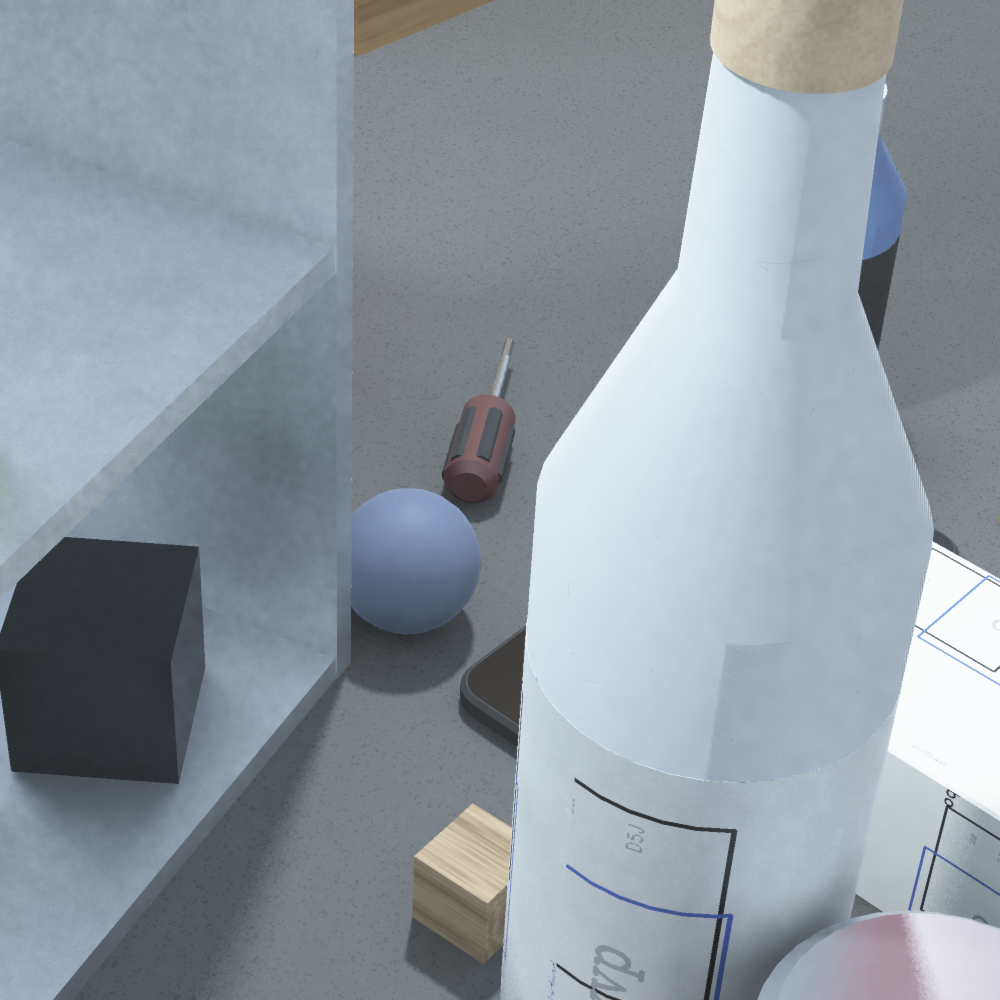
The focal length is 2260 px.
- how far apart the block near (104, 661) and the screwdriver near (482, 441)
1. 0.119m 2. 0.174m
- 2
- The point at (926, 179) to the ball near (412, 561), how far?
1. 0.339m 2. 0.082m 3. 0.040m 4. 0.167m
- 1
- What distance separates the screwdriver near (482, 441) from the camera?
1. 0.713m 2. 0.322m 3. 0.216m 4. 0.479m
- 1
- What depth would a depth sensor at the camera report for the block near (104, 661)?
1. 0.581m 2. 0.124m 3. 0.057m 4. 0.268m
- 1
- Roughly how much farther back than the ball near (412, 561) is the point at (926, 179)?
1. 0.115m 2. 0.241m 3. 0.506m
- 2
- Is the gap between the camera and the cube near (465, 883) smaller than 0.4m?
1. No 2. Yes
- 1
